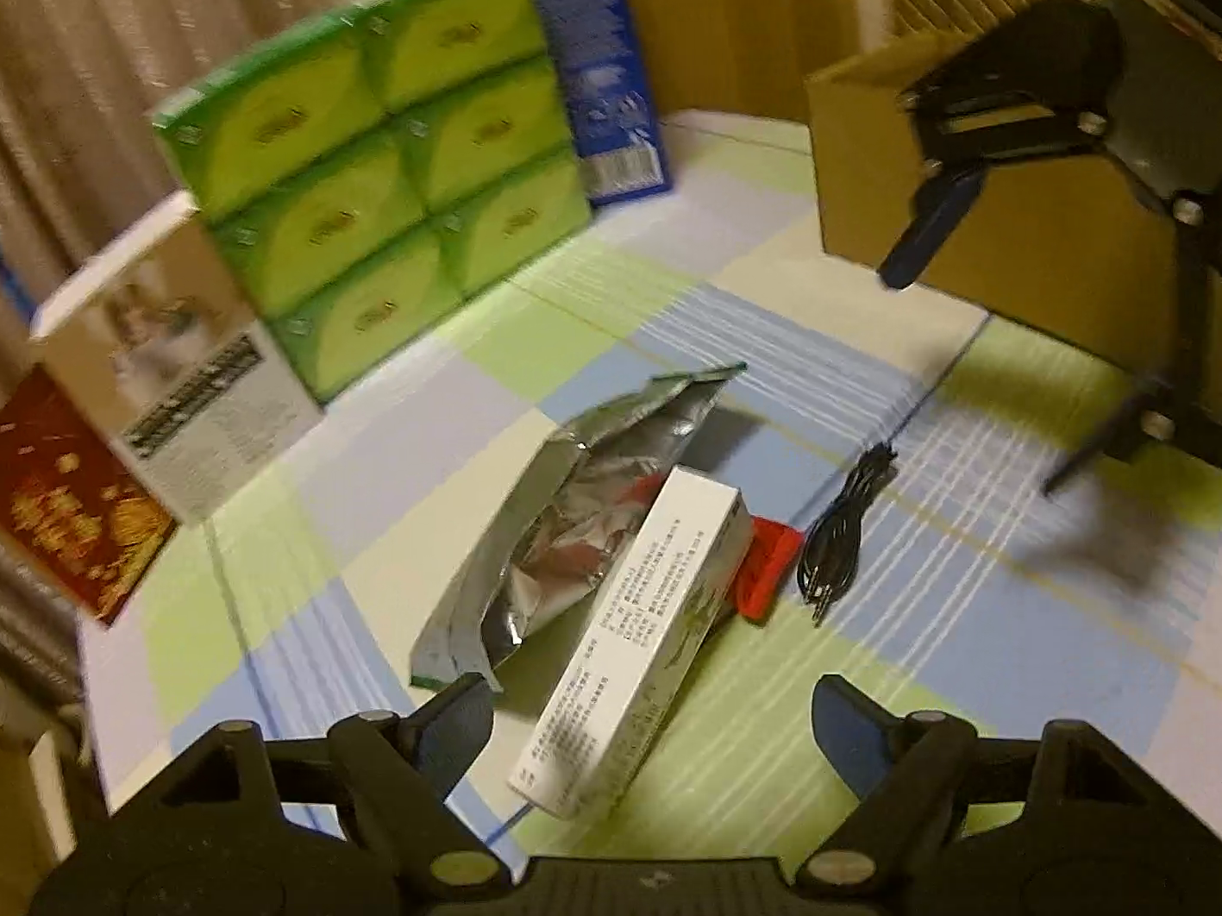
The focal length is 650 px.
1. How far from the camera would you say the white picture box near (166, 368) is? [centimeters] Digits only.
30.6
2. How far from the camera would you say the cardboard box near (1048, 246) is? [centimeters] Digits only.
27.8
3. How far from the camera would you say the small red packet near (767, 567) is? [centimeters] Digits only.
25.5
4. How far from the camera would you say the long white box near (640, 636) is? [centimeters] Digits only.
20.5
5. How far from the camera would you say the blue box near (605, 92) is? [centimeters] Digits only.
42.8
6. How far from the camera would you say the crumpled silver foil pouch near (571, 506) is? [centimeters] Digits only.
25.3
